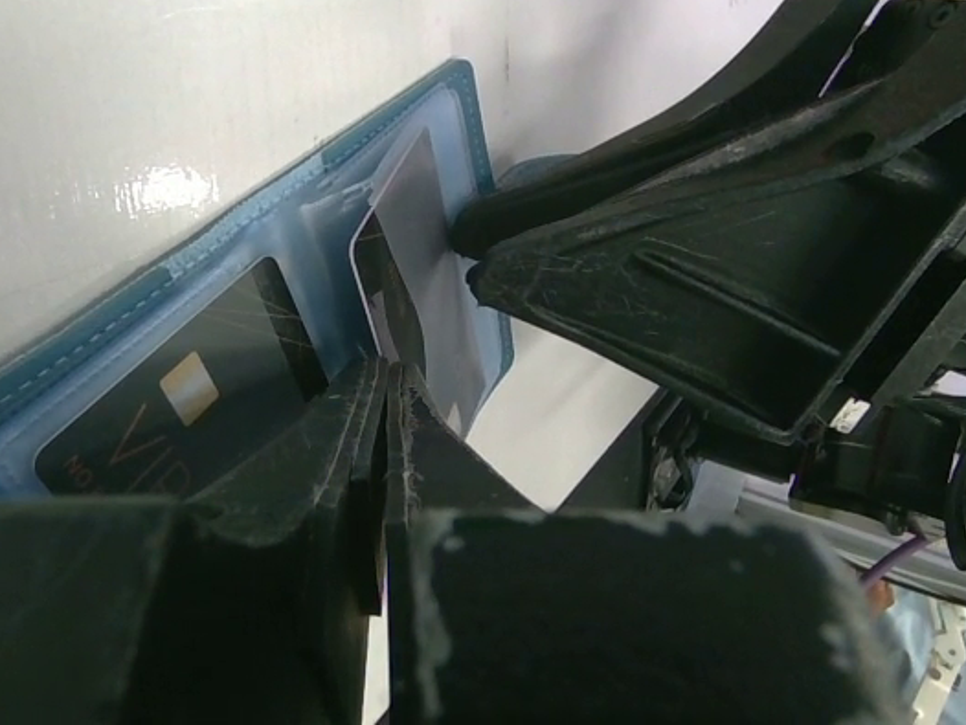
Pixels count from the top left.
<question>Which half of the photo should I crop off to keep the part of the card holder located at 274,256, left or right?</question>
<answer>Right</answer>
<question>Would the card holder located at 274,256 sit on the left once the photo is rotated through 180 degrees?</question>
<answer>No</answer>
